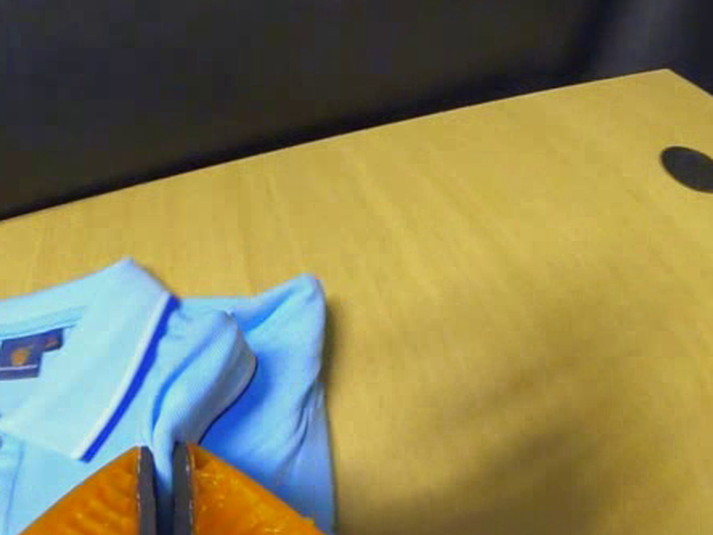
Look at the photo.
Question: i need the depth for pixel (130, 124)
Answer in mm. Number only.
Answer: 300

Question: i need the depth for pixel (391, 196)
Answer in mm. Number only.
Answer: 318

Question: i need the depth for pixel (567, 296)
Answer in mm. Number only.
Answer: 256

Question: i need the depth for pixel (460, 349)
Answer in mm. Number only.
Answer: 237

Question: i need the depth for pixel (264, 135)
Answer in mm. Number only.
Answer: 350

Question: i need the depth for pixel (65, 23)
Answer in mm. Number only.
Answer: 230

